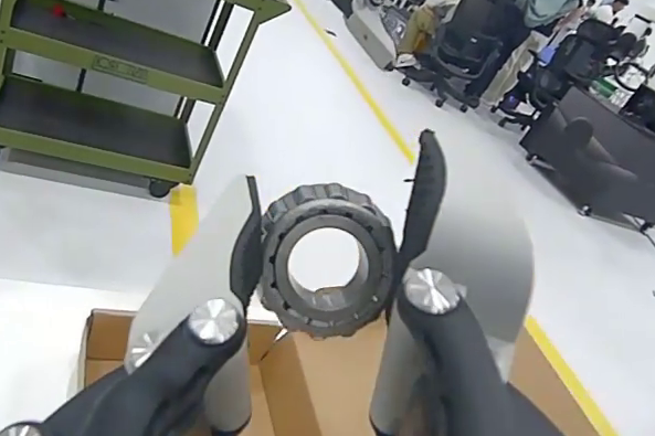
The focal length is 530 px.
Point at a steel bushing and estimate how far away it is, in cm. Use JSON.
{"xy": [335, 310], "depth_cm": 12.1}
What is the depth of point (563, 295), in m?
2.41
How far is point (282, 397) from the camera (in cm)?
56.2
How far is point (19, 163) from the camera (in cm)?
157.7
